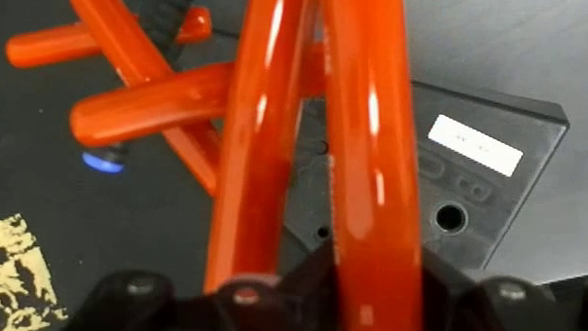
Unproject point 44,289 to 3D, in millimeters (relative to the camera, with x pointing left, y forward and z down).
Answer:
(161, 446, 80)

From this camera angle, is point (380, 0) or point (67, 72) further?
point (67, 72)

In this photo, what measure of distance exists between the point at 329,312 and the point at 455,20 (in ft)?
1.087

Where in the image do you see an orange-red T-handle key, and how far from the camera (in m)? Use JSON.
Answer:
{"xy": [375, 110], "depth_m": 0.148}

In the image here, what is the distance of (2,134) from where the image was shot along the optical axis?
43.1 centimetres

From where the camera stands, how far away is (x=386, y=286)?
139mm

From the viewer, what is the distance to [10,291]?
44.6 centimetres

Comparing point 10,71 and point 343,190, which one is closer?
point 343,190

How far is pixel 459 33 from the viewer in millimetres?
424

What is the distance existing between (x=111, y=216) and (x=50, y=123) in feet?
0.227

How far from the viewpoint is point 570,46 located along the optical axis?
0.425 meters

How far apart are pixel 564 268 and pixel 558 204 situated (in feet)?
0.130

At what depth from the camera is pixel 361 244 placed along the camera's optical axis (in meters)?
0.143

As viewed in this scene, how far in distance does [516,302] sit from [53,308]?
38.3 centimetres

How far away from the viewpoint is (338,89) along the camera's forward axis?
152 mm

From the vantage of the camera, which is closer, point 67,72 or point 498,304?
point 498,304

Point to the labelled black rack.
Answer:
(493, 199)

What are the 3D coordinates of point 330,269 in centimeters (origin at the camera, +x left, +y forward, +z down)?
(-0.7, 14.8, 2.1)

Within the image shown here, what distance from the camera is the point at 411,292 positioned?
0.457ft
